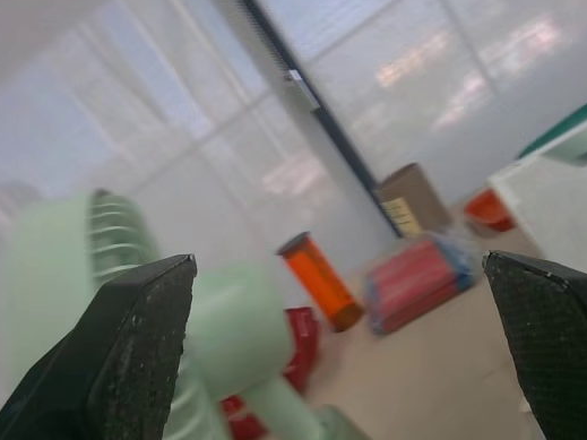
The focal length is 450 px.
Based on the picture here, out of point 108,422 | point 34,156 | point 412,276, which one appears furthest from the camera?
point 34,156

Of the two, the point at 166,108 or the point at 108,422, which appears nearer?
the point at 108,422

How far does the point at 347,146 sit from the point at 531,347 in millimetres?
750

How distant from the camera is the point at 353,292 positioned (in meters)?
0.695

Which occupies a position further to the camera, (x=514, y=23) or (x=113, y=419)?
(x=514, y=23)

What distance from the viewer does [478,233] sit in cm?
54.9

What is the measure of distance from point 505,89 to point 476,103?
61mm

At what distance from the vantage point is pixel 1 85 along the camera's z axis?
782mm

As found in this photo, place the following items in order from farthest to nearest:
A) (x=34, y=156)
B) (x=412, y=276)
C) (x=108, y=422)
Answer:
(x=34, y=156)
(x=412, y=276)
(x=108, y=422)

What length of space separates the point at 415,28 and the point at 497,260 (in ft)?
2.726

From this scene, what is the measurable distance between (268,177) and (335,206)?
0.444ft

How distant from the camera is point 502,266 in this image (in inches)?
3.68

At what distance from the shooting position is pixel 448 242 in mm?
477

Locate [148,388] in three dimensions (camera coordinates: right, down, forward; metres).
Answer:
(-0.024, 0.028, 0.073)

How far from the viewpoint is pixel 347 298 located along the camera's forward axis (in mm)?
571

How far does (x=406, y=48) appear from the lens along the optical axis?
2.711ft

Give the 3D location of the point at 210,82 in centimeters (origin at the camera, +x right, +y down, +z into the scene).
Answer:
(-14.4, -24.1, 79.6)

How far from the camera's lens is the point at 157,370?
77 millimetres

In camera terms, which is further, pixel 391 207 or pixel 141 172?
pixel 141 172

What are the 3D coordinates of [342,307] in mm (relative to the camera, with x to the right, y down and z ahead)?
(62, 112, 563)

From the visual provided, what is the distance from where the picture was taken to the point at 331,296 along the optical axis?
0.566 metres

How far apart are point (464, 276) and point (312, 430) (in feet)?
0.941
